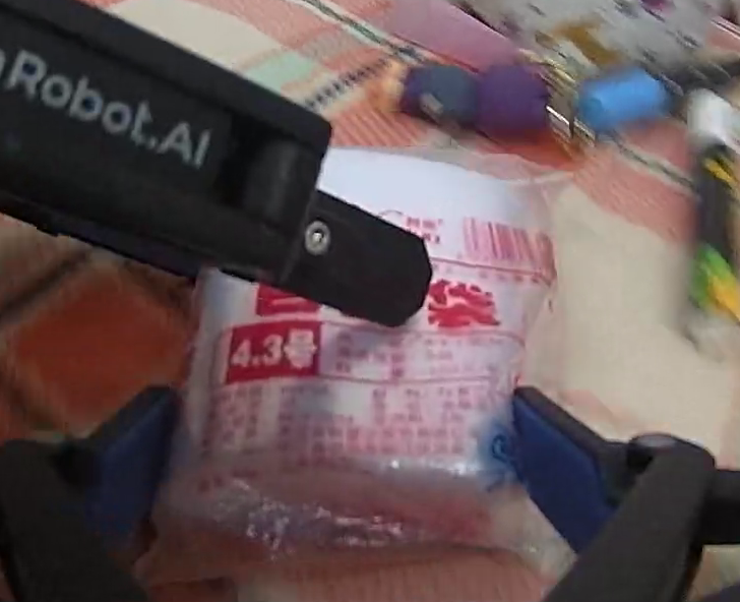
The picture puts the spot at pixel (364, 449) at a depth of 12.0 cm.
distance from the spot at pixel (185, 475) to the spot at pixel (356, 376) is roughly 3.3 cm
The range from the camera to the spot at pixel (356, 376) is 12.6 cm.
